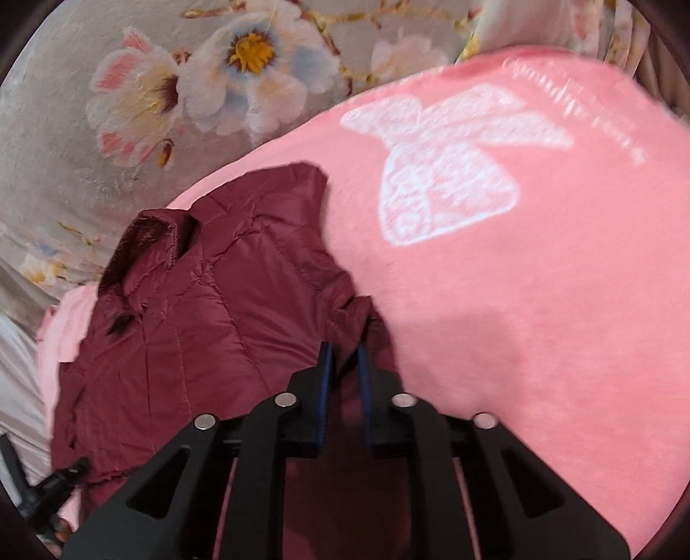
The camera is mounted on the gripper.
i need the depth for the pink blanket @ 539,302
(in centimetres) Reply in plain English. Estimated at 11.2 cm.
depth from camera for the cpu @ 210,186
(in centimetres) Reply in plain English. I can't tell, because I don't see any cpu.
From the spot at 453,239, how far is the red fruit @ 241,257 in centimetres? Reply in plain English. I don't see a red fruit.
Point to a grey floral cover. 173,86
